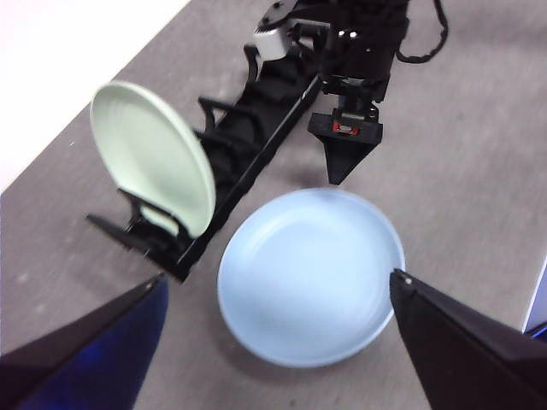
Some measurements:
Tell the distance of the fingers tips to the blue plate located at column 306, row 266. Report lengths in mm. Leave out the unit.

309

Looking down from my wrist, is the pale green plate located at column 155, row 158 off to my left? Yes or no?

yes

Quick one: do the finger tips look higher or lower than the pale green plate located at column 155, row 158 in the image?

lower

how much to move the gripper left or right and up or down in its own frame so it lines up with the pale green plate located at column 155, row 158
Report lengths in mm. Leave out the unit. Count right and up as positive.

(-155, -42)

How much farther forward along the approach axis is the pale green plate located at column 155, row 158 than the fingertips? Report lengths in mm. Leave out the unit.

356

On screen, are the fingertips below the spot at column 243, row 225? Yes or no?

yes

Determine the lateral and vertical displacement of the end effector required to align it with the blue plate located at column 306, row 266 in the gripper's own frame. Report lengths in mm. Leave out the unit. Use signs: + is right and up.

(30, -146)

